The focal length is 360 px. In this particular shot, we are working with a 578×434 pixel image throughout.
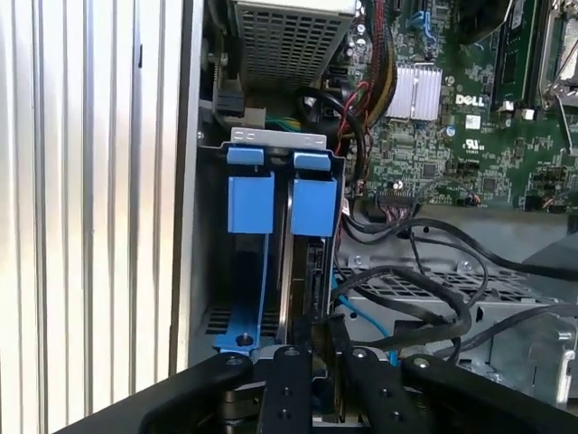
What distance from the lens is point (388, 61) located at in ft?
0.76

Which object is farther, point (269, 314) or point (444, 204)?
point (444, 204)

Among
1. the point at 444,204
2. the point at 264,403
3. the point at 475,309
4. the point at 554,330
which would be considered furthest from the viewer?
the point at 444,204

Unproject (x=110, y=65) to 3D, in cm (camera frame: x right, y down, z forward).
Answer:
(-15.0, -13.2, 29.9)

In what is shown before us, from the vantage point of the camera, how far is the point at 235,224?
16.6 cm

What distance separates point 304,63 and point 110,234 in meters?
0.22

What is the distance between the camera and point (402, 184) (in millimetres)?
312

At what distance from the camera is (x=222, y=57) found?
0.572ft

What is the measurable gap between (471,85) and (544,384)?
0.24 m

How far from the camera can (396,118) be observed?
11.96 inches

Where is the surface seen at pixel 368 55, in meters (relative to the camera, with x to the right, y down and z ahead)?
(0.067, -0.138, 0.295)

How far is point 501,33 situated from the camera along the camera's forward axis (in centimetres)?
30.1

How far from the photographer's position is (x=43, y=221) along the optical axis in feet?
1.00

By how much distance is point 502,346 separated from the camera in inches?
9.40

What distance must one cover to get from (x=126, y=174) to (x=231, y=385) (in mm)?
263

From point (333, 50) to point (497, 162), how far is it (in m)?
0.21

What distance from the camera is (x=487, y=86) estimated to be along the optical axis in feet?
1.01

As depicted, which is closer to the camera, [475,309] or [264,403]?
[264,403]

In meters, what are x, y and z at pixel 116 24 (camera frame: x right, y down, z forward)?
(-0.144, -0.165, 0.296)

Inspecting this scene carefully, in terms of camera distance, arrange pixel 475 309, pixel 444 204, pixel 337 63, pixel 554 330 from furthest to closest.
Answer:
pixel 444 204 → pixel 337 63 → pixel 475 309 → pixel 554 330

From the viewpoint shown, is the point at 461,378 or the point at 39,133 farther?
the point at 39,133

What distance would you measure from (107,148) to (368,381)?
0.969ft

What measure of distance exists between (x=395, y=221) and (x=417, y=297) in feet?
0.27
